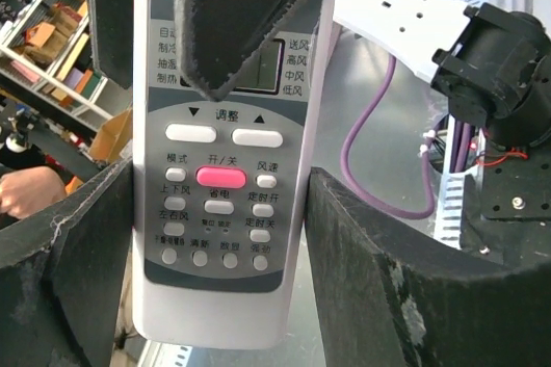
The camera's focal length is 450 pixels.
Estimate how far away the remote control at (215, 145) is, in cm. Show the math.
Actual size ≈ 5.2 cm
Edges: (133, 138), (311, 155)
Size in the image = √((311 − 133)² + (155 − 138)²) = 179 px
Distance = focal length × actual size ÷ size in the image = 450 × 5.2 ÷ 179 = 13.1 cm
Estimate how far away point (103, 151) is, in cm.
264.3
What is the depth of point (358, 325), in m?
0.09
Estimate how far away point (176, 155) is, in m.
0.13
